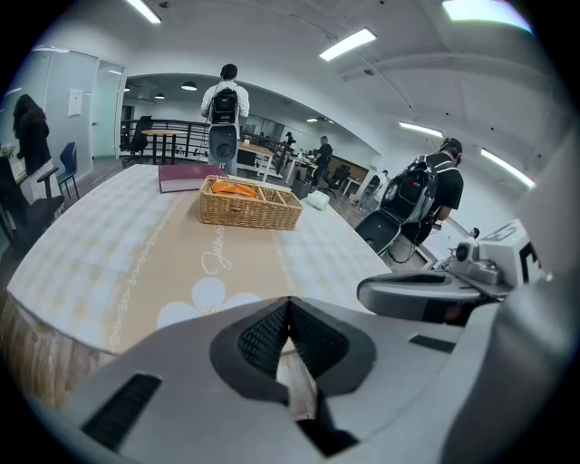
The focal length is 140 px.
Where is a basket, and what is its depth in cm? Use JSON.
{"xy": [251, 203], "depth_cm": 35.9}
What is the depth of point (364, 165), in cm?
458.8
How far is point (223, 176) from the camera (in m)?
0.532
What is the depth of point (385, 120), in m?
3.270
